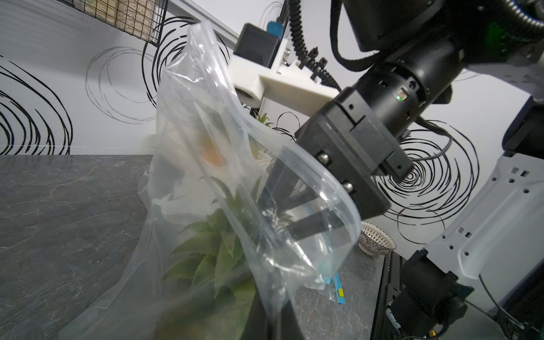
quick q: the point at (490,222) farther from cam than the point at (493,99)?
=> no
Estimate depth: the point at (114,51). Use inches. No need to be exact. Answer in a sentence.
=> The point at (114,51) lies at roughly 19 in from the camera.
dist the point at (114,51) to the point at (493,99) (inches)? No need to be exact. Answer in a sentence.
=> The 3D distance between the point at (114,51) and the point at (493,99) comes to 39 in.
